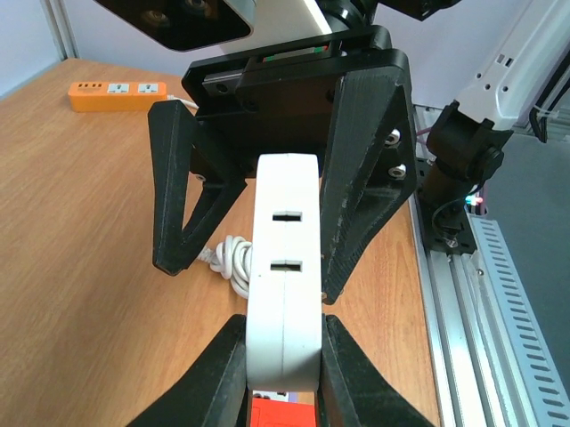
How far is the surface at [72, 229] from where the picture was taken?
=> 420mm.
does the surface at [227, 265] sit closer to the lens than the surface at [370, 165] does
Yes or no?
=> No.
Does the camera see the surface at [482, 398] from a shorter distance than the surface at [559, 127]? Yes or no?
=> Yes.
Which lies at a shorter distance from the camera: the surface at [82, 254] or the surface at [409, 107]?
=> The surface at [409, 107].
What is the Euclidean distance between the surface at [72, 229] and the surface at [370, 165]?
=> 417mm.
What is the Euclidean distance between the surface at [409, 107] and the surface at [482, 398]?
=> 332mm.
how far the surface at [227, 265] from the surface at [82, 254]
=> 174mm.
